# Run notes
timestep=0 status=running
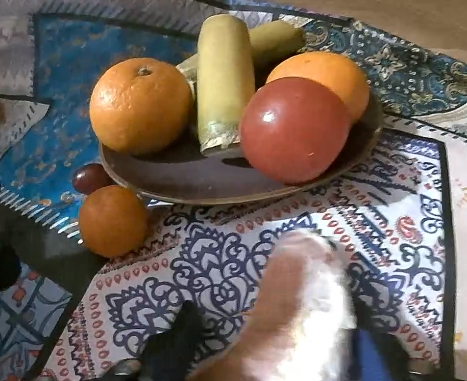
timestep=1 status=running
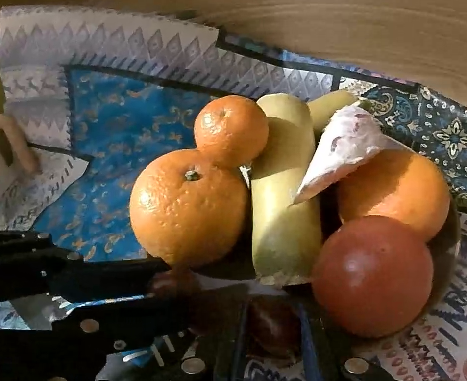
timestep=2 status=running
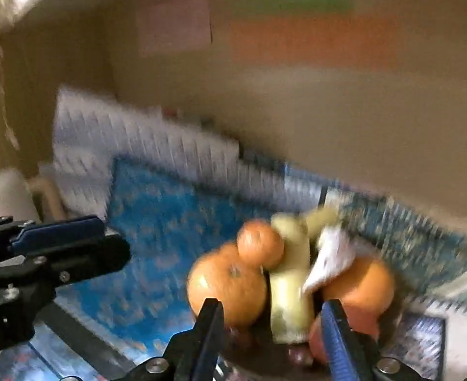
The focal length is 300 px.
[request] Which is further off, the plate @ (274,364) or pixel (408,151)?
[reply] pixel (408,151)
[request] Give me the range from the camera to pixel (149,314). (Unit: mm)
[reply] 275 mm
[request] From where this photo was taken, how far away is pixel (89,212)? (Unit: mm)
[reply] 391 mm
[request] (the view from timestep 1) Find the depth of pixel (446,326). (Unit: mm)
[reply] 111 mm
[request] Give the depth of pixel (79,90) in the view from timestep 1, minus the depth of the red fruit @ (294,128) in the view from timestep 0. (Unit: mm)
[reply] 149 mm
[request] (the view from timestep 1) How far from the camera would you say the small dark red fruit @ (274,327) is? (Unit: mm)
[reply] 106 mm
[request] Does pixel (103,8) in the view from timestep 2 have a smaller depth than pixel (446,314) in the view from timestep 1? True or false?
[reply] false
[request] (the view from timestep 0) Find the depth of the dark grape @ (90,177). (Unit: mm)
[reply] 183 mm
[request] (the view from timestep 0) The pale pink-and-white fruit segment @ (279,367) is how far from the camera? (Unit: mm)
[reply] 81 mm
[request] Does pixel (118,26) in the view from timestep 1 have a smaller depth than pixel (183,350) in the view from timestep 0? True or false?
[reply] false
